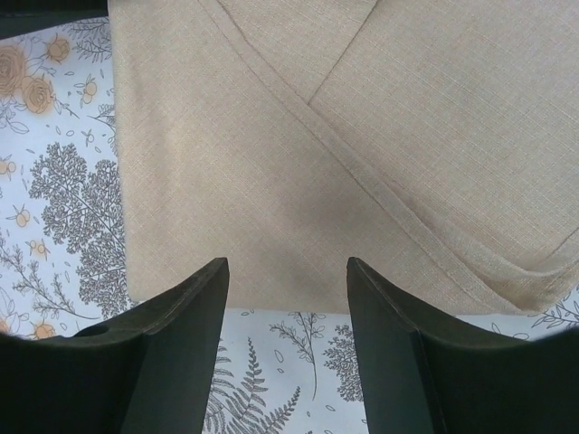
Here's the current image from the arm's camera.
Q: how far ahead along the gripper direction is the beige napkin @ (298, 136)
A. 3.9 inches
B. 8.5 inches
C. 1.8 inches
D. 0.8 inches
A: A. 3.9 inches
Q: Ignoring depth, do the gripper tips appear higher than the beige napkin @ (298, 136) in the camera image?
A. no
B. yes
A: A. no
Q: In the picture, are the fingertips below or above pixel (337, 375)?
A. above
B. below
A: A. above
